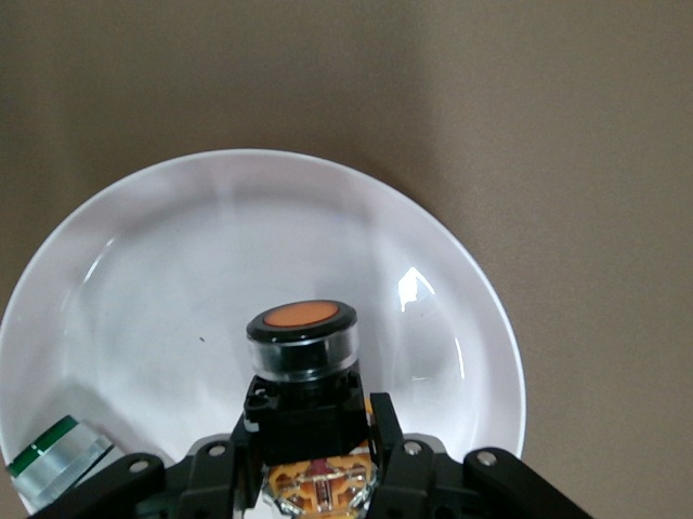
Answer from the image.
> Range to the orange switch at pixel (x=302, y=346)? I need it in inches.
5 inches
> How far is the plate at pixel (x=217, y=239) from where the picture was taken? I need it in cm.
15 centimetres
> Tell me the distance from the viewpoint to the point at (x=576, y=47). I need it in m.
0.14 metres
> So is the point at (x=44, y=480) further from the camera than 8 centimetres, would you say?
Yes
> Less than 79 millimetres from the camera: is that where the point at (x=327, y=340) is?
No
